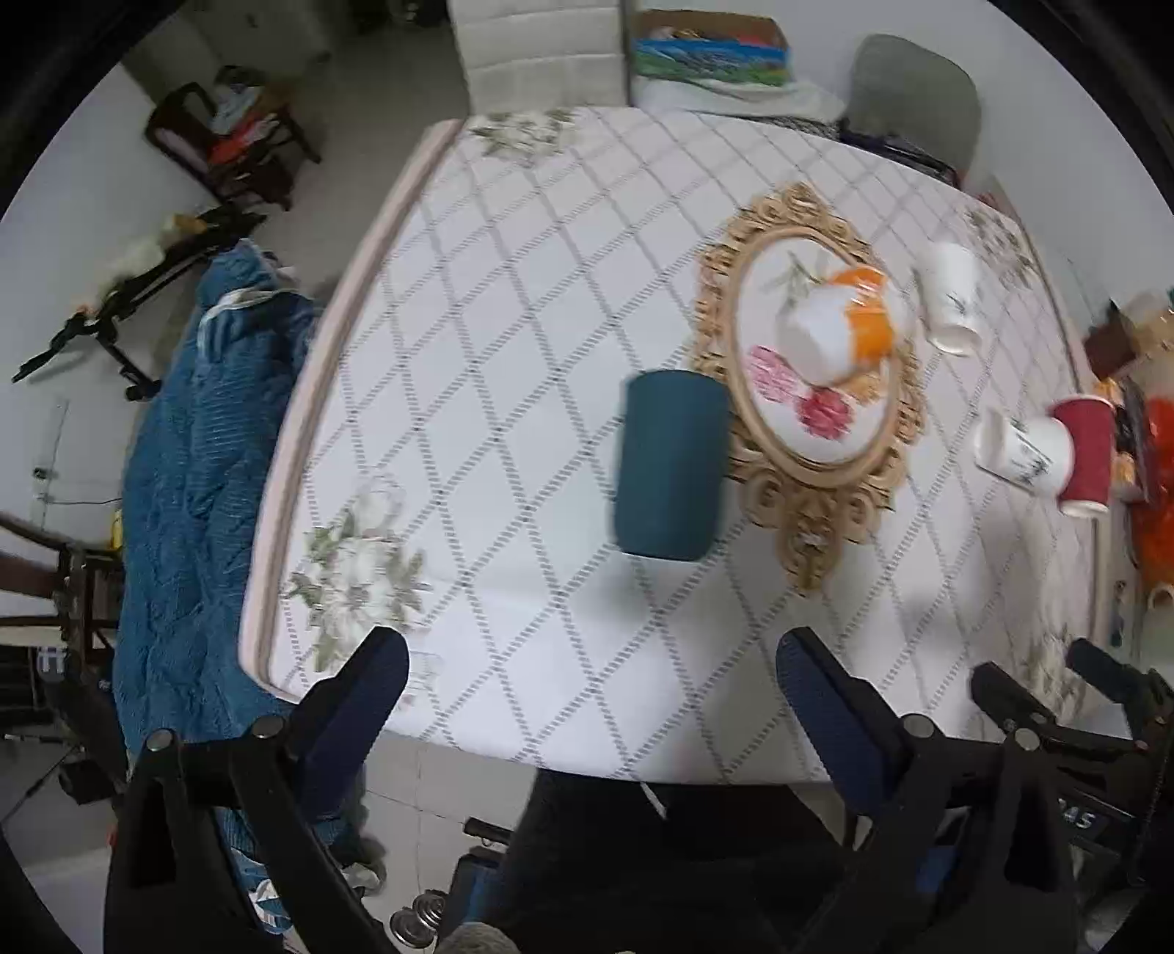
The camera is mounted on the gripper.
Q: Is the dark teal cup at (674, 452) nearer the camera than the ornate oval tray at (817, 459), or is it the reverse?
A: The nearer one is the dark teal cup.
